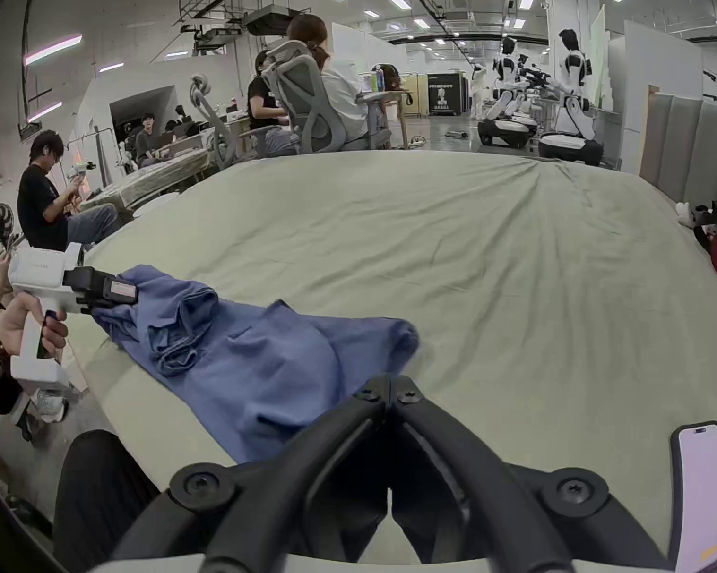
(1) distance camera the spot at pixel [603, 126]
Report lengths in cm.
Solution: 188.1 centimeters
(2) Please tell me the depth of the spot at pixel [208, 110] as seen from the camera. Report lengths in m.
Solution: 1.351 meters
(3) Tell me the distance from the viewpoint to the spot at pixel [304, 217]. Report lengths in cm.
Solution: 55.6 centimeters
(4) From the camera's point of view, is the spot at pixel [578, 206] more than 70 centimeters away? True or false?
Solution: false
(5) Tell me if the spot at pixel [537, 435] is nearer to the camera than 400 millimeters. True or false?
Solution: true
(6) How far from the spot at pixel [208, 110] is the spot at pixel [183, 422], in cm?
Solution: 188.6 centimeters
